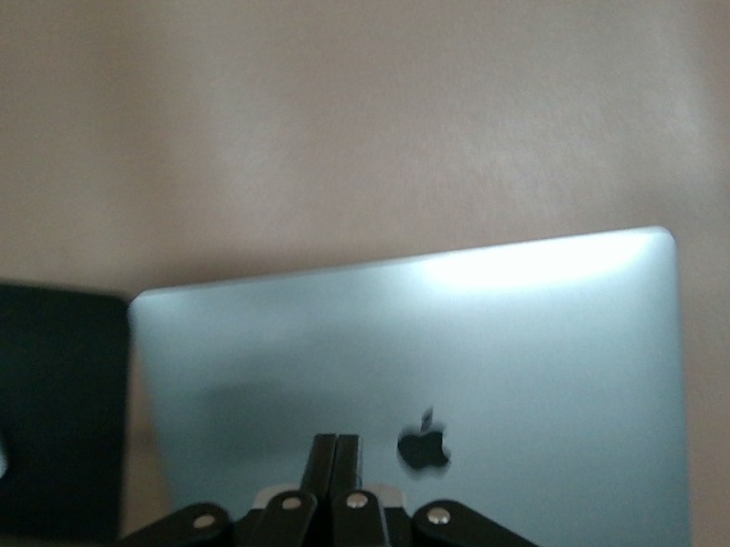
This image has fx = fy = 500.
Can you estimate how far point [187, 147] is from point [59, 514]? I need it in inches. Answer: Roughly 9.3 in in a straight line.
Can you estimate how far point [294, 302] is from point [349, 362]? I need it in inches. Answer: Roughly 1.8 in in a straight line.
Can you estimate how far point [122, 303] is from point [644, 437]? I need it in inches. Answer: Roughly 12.3 in in a straight line.
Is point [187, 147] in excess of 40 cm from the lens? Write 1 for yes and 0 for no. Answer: 0
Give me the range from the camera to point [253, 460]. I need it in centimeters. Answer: It's 28.8 cm away.
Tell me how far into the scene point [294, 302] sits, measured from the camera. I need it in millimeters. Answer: Approximately 278 mm.
